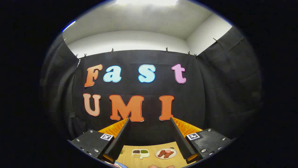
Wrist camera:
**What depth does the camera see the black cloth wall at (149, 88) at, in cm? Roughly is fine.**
78 cm

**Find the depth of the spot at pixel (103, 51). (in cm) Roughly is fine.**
123 cm

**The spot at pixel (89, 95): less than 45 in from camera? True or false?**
True

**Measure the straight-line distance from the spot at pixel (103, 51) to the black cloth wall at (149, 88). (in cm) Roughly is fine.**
142 cm

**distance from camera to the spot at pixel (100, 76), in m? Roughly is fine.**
0.78 m

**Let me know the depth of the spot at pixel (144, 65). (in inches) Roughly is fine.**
33 in

